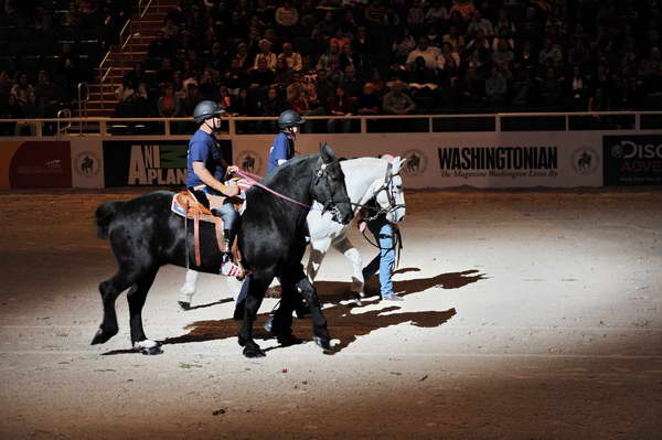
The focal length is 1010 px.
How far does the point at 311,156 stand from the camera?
973 cm

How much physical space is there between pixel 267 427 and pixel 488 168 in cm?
1712

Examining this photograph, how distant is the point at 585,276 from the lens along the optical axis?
43.6 ft

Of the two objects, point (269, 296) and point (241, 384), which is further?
point (269, 296)

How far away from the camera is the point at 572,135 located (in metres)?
23.4

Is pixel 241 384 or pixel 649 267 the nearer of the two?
pixel 241 384

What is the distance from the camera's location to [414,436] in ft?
23.0

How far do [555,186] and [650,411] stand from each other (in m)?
16.6

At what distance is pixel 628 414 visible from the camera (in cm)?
744

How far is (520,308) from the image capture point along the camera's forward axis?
11453mm

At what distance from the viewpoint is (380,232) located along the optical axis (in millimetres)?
12086

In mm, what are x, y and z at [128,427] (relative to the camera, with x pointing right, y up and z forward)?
(-1470, -1507, 7324)

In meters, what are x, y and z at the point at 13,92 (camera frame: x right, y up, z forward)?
(-8.26, 3.33, 26.27)

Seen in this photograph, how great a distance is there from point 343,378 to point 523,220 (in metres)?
10.8

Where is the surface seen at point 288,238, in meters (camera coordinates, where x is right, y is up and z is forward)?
(-0.40, -0.18, 9.49)

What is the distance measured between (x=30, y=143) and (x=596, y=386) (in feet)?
64.1

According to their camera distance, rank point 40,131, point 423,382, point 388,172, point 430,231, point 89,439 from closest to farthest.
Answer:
point 89,439 → point 423,382 → point 388,172 → point 430,231 → point 40,131

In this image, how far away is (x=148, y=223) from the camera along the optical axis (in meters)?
9.45

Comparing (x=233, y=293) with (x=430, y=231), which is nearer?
(x=233, y=293)

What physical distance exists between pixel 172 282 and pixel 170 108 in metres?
12.0

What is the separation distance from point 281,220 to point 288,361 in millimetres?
1319

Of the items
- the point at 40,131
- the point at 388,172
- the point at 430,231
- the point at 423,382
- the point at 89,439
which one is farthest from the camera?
the point at 40,131

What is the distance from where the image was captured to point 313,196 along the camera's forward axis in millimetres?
9586
